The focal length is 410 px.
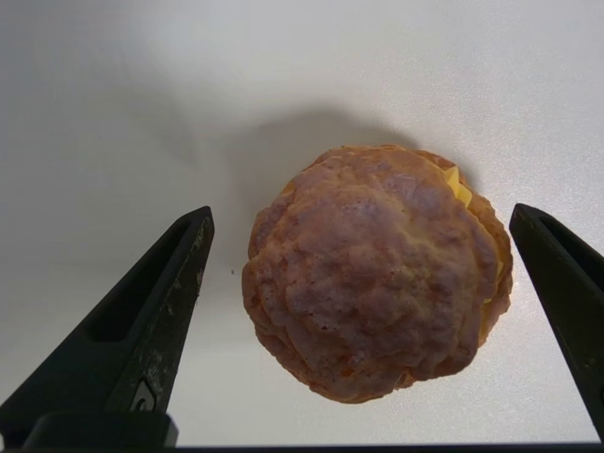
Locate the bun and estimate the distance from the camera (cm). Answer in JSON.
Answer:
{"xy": [374, 271], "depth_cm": 8.7}

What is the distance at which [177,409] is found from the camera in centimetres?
16.6

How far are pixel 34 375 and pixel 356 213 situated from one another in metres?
0.066

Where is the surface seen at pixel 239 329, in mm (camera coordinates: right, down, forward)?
(-24, 39, 156)

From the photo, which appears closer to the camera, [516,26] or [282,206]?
[282,206]

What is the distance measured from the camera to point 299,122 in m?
0.138

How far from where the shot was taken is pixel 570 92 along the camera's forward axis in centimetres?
13.4

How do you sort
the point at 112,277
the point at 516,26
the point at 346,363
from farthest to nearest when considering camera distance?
1. the point at 112,277
2. the point at 516,26
3. the point at 346,363

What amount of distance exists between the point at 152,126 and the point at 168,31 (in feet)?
0.101

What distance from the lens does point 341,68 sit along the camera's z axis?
134 mm

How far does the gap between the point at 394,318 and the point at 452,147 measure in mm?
77

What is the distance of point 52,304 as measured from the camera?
6.11 inches

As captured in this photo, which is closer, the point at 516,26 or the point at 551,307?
the point at 551,307

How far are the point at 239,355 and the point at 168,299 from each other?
0.079 meters

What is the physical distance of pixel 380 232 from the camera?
89mm

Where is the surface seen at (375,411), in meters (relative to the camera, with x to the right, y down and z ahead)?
(0.030, 0.076, 0.165)

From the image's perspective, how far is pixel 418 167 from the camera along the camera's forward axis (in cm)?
9.7

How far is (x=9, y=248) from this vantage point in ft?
0.493
